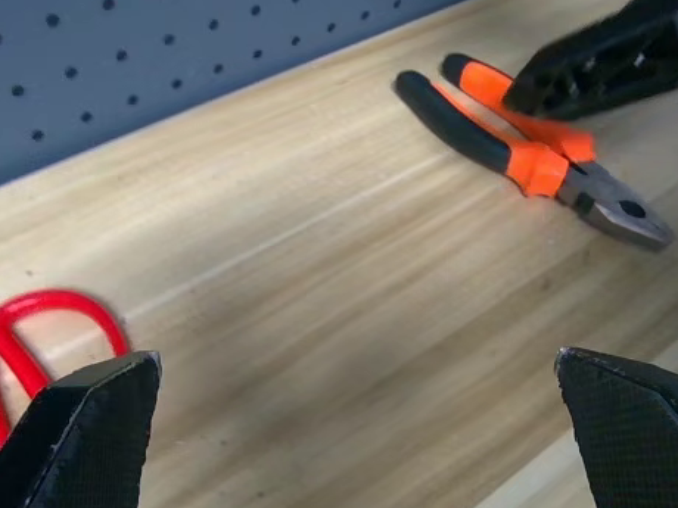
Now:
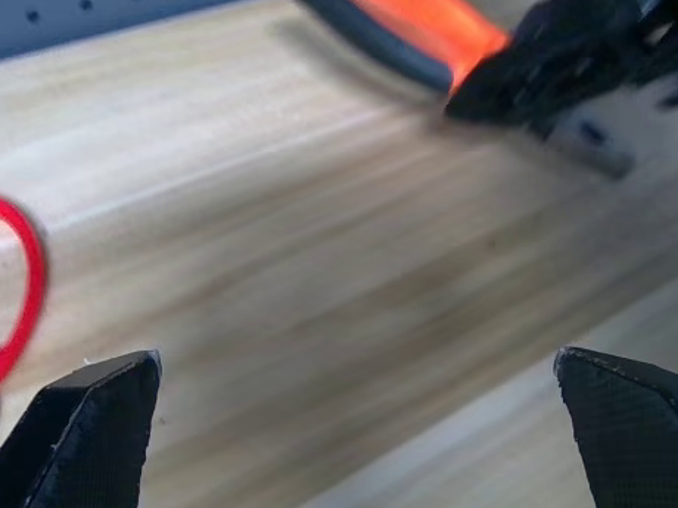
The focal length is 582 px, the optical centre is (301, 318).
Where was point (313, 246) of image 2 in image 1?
[376, 306]
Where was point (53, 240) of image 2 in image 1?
[133, 327]
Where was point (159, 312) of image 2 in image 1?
[241, 387]
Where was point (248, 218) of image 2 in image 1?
[311, 286]
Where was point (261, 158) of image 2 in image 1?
[314, 226]
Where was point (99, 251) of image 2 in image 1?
[176, 333]
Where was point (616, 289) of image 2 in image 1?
[675, 315]
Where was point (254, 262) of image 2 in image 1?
[322, 329]
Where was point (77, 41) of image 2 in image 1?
[125, 133]
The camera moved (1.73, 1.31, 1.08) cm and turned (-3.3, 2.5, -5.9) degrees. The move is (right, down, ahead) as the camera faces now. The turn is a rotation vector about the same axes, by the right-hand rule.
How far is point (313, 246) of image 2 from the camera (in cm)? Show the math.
In image 1: (376, 306)
Lens distortion: small
Corrected for the turn = (376, 306) rotated by (3.3, -2.5, 5.9) degrees = (353, 279)
Parallax in x = 353 - 313 = 40 px
Pixels from centre = 353 - 301 = 52 px
Depth = (focal length * move right - pixels from centre * move ahead) / parallax = (582 * 1.73 - 52 * 1.08) / 40 = (1006.86 - 56.16) / 40 = 950.7 / 40 = 23.8 cm
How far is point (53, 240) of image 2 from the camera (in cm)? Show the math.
In image 1: (133, 327)
Lens distortion: small
Corrected for the turn = (133, 327) rotated by (3.3, -2.5, 5.9) degrees = (107, 274)
Parallax in x = 107 - 53 = 54 px
Pixels from centre = 107 - 301 = -194 px
Depth = (focal length * move right - pixels from centre * move ahead) / parallax = (582 * 1.73 - (-194) * 1.08) / 54 = (1006.86 - (-209.52)) / 54 = 1216.38 / 54 = 22.5 cm
